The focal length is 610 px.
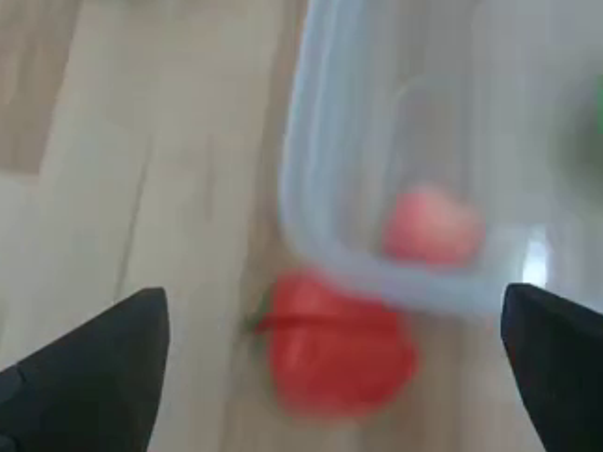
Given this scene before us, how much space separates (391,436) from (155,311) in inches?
5.14

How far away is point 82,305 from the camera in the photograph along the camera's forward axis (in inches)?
8.71

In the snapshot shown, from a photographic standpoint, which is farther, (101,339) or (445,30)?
(445,30)

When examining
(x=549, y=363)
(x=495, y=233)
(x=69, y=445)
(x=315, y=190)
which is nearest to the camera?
(x=69, y=445)

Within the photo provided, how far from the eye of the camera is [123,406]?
8.4 centimetres

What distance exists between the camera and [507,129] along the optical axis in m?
0.225

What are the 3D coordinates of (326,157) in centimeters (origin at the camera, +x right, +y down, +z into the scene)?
(0.6, -1.6, 14.3)

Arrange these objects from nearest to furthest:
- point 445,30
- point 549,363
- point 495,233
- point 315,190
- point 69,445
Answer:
point 69,445 < point 549,363 < point 315,190 < point 495,233 < point 445,30

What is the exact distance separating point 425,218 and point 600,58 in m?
0.102

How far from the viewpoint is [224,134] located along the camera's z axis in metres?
0.234

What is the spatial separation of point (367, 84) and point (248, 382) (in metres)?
0.120

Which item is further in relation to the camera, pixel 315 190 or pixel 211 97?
pixel 211 97

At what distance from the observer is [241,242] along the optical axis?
223 mm

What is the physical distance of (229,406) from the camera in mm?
208

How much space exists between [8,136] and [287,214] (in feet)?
0.529

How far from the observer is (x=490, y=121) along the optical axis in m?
0.226

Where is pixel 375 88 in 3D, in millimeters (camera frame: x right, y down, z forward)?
(28, -53, 233)

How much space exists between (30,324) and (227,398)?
79mm

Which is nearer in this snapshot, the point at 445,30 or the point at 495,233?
the point at 495,233

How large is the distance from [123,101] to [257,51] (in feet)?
0.190

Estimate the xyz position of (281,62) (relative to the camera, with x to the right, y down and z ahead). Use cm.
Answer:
(-0.8, -6.5, 24.0)

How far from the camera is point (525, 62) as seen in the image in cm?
23.1

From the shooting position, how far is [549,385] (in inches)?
3.62
